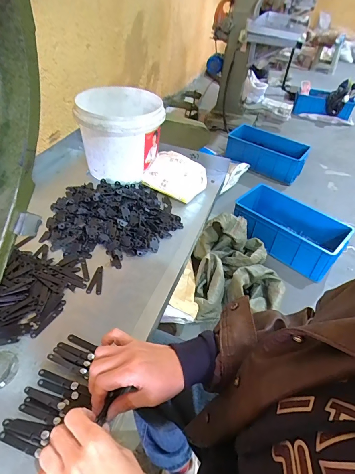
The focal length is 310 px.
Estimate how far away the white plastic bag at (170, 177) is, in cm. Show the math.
Edge pixels: (152, 163), (204, 190)
Real size ≈ 12.5 cm
Apparent size = √((204 - 152)² + (190 - 163)²) = 59 px
Depth = focal length × real size / apparent size = 310 × 12.5 / 59 = 65.7 cm
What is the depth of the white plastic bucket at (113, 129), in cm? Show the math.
Edge pixels: (120, 86), (120, 183)
Real size ≈ 21.7 cm
Apparent size = 183 - 86 = 97 px
Depth = focal length × real size / apparent size = 310 × 21.7 / 97 = 69.4 cm
